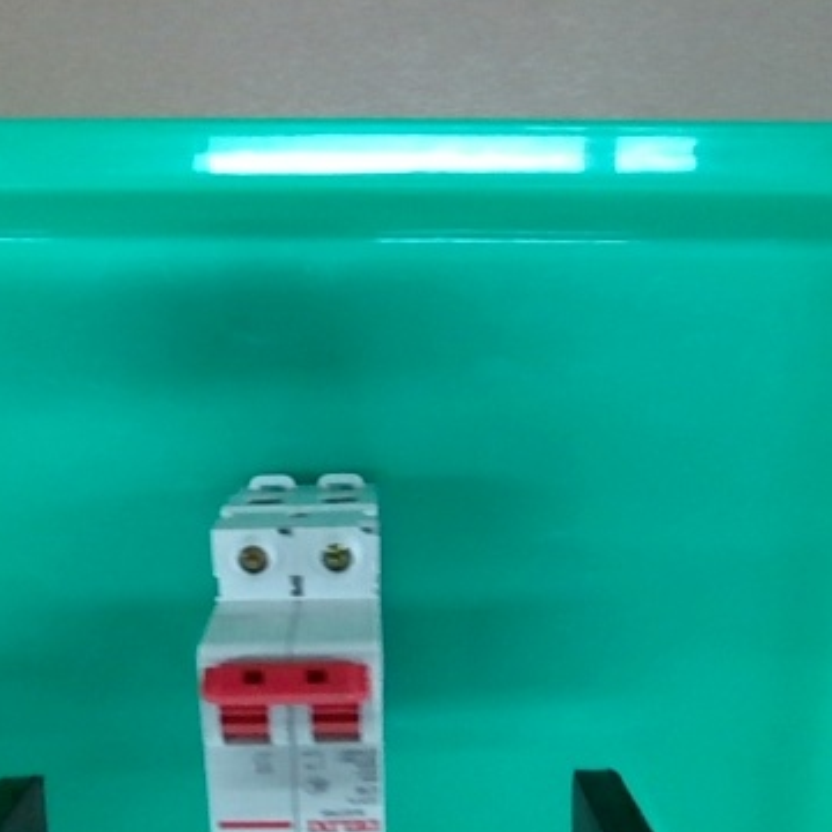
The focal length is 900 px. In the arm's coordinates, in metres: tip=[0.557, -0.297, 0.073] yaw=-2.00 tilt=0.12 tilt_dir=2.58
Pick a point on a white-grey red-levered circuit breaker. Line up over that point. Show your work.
White-grey red-levered circuit breaker: pixel (294, 645)
Going straight down, the gripper lands at: (313, 752)
Gap right in the image ≈ -0.003 m
Gap up in the image ≈ 0.022 m
Image right, in the arm's axes = (cos(yaw), sin(yaw)) = (cos(-2.00), sin(-2.00)) = (-0.416, -0.909)
Image up, in the arm's axes = (-sin(yaw), cos(yaw)) = (0.909, -0.416)
Move = gap right * image right + gap up * image up = -0.003 * (-0.416, -0.909) + 0.022 * (0.909, -0.416) = (0.021, -0.006) m
New position = tip + move = (0.557, -0.297) + (0.021, -0.006) = (0.578, -0.303) m
Distance to move = sqrt(0.021^2 + (-0.006)^2) = 0.022 m
Lined up before moving (within 0.02 m)? 0.022 >= 0.02, so no
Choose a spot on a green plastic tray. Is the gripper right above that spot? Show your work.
Green plastic tray: pixel (699, 403)
Going straight down, the gripper lands at: (313, 752)
Gap right in the image ≈ 0.095 m
Gap up in the image ≈ 0.058 m
Image right, in the arm's axes = (cos(yaw), sin(yaw)) = (cos(-2.00), sin(-2.00)) = (-0.416, -0.909)
Image up, in the arm's axes = (-sin(yaw), cos(yaw)) = (0.909, -0.416)
Move = gap right * image right + gap up * image up = 0.095 * (-0.416, -0.909) + 0.058 * (0.909, -0.416) = (0.013, -0.110) m
New position = tip + move = (0.557, -0.297) + (0.013, -0.110) = (0.570, -0.407) m
Distance to move = sqrt(0.013^2 + (-0.110)^2) = 0.111 m
Lined up (within 0.02 m)? 0.111 >= 0.02, so no
